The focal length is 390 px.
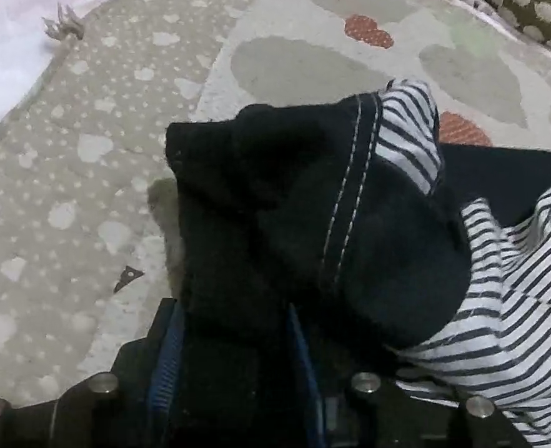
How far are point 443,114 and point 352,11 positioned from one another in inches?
5.06

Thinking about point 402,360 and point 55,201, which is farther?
point 55,201

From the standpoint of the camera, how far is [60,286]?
0.436 feet

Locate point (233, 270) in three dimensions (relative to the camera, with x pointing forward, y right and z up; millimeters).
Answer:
(126, -14, -15)

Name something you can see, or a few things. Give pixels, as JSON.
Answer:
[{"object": "pants", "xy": [475, 264]}]

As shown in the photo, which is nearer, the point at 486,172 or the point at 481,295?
the point at 481,295

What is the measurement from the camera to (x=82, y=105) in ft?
0.573

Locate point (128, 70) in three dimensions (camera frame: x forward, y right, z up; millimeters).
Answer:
(194, -82, 87)

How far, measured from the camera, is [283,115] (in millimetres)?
123

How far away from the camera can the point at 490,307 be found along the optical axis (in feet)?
0.379

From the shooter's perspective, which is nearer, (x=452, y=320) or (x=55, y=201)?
(x=452, y=320)

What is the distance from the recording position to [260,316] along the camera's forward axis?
0.117 m

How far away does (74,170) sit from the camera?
0.158 meters

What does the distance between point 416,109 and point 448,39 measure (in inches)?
10.19

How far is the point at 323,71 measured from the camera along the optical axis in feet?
0.801

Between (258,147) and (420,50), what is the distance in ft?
0.839

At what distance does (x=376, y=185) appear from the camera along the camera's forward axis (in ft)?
0.385
